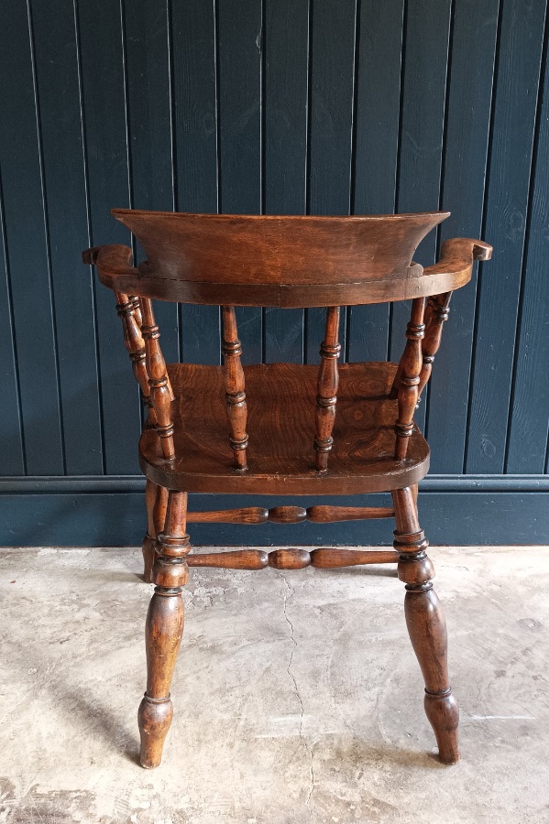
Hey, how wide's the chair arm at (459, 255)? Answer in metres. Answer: Approx. 0.06m
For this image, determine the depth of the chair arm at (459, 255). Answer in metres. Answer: Approx. 2.04m
